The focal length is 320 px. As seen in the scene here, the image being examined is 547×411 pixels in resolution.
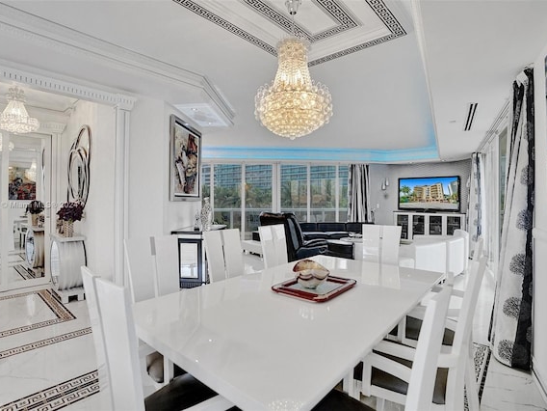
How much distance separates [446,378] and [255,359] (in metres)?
0.95

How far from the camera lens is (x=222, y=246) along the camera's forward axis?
2.73m

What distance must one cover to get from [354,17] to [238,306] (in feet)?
7.24

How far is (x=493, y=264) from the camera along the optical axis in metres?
5.48

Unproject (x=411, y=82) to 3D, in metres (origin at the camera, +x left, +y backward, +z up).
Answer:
(-1.55, -3.63, 1.39)

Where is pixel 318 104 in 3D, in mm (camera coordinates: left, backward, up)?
(-350, -2520, 796)

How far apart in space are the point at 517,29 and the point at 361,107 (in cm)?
272

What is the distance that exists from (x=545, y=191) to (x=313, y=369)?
7.03 ft

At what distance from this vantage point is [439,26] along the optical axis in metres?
1.90

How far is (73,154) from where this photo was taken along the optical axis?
4353 mm

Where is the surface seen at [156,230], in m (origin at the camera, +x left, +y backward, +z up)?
(1.38, -3.67, -0.29)

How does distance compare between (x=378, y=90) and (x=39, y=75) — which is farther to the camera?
(x=378, y=90)

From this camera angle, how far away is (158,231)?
12.1ft

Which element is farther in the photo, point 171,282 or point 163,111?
point 163,111

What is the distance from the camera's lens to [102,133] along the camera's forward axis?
145 inches

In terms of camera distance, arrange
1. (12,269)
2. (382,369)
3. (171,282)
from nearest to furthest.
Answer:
(382,369), (171,282), (12,269)

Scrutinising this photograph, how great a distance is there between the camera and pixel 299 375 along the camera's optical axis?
0.99m

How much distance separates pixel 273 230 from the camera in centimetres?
314

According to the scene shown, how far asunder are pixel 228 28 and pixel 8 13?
4.95 ft

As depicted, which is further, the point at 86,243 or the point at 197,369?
the point at 86,243

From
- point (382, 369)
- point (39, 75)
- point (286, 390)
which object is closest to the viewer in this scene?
point (286, 390)

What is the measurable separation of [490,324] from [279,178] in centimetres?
648

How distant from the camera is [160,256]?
2.15m
